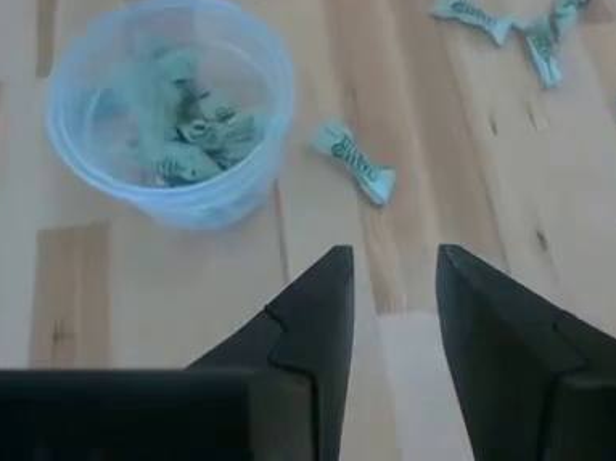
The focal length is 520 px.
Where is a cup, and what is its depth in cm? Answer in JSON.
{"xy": [192, 124], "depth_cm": 26.4}
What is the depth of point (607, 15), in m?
0.372
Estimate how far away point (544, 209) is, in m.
0.309
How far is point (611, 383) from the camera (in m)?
0.052
